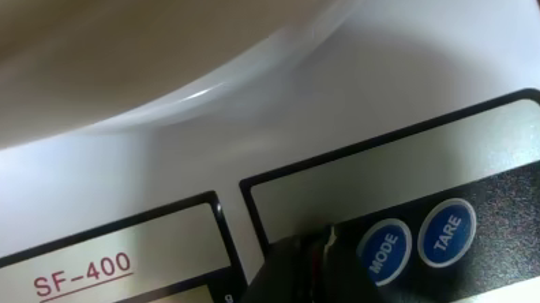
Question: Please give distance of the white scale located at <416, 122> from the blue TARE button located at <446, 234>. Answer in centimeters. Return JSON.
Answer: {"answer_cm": 2.4}

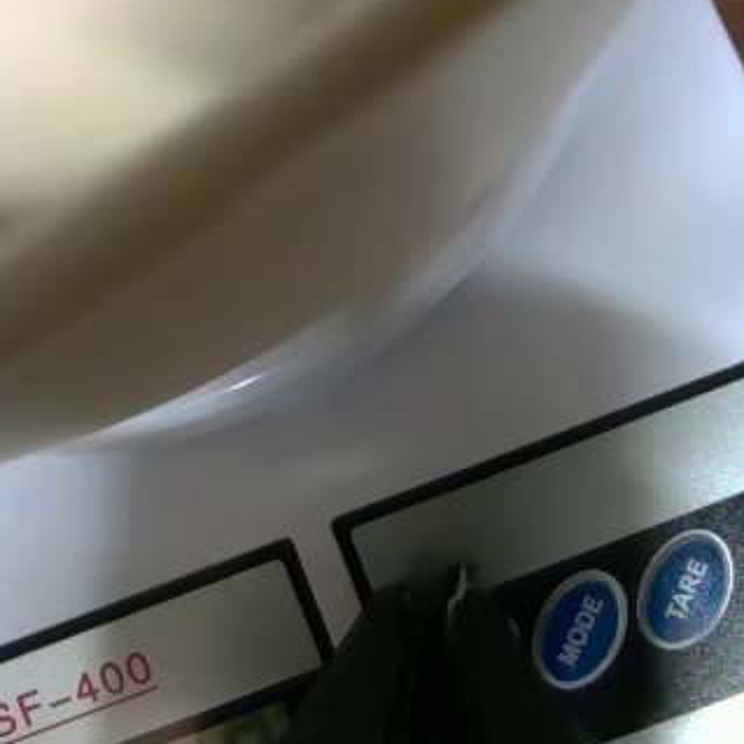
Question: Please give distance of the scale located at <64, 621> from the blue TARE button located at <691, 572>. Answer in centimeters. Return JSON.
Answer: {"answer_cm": 8.0}

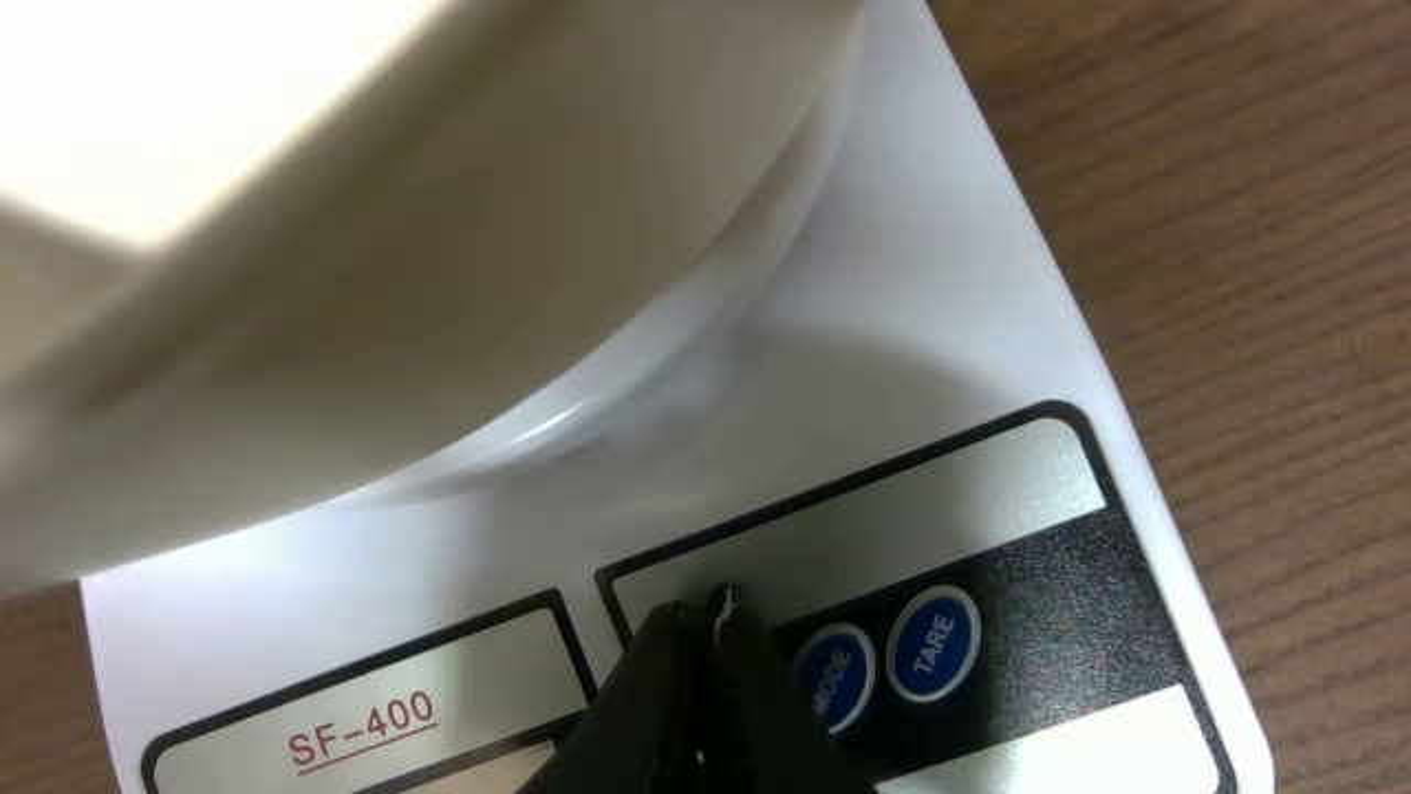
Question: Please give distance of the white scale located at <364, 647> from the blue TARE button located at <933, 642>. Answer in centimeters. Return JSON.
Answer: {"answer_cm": 7.7}

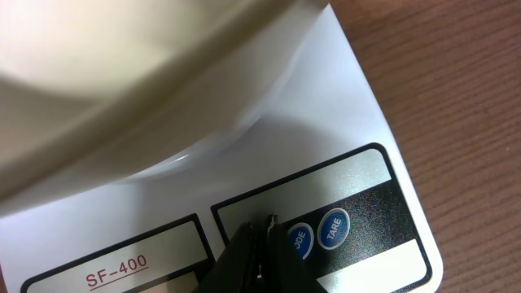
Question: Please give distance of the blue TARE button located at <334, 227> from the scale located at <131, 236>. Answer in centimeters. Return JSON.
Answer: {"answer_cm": 7.3}

